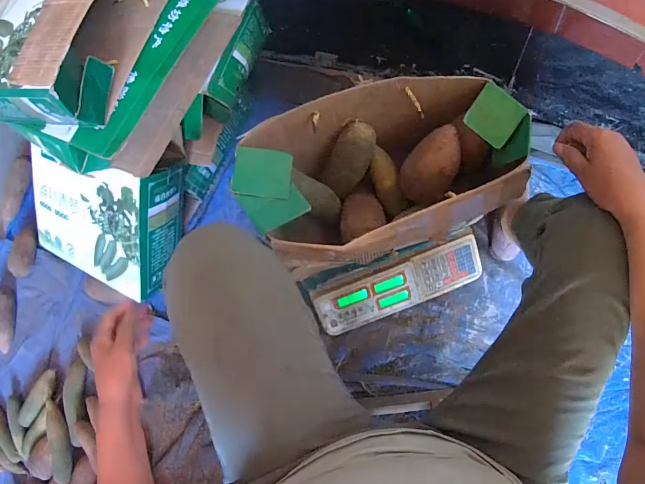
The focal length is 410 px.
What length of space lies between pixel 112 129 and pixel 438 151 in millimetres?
460

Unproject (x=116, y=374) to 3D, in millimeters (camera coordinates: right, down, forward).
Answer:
(-215, 136, 375)

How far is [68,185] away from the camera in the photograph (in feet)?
2.210

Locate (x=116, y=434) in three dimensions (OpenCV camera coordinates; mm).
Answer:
(-211, 196, 351)

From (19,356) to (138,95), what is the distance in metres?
0.752

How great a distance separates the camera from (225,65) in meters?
0.661

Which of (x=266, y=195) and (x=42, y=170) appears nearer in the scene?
(x=266, y=195)

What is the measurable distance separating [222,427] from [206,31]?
633mm

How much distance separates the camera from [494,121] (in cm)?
48.7

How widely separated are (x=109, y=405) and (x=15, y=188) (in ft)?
2.877

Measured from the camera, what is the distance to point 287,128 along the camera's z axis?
0.545 metres

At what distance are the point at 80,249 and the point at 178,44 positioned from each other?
0.447 meters

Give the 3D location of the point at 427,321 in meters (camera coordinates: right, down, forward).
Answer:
(0.201, 0.148, 0.756)

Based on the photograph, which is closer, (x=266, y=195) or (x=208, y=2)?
(x=266, y=195)

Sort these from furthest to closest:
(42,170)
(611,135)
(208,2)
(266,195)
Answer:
(42,170) > (208,2) > (266,195) > (611,135)

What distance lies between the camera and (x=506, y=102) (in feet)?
1.567

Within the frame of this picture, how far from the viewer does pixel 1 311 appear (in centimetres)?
79.8

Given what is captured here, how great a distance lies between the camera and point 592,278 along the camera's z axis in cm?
31.8

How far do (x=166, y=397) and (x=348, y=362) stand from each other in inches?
15.19

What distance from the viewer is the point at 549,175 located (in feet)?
2.566

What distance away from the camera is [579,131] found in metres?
0.338

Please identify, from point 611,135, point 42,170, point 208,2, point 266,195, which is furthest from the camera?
point 42,170

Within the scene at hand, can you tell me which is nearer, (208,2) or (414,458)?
(414,458)
